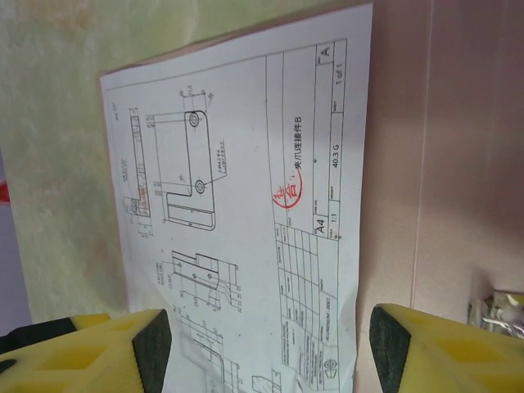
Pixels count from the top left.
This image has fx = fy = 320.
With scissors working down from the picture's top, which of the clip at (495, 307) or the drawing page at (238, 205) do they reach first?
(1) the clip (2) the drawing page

2

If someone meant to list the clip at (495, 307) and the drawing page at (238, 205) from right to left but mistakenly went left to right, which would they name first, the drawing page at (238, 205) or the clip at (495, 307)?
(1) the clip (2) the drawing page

2

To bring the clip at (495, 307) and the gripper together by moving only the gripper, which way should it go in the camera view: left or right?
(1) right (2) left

1

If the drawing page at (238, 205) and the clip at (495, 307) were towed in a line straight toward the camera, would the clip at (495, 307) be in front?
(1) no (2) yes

2

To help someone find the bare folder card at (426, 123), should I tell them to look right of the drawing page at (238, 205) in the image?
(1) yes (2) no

1

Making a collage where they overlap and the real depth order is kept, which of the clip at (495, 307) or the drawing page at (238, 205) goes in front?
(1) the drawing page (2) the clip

2

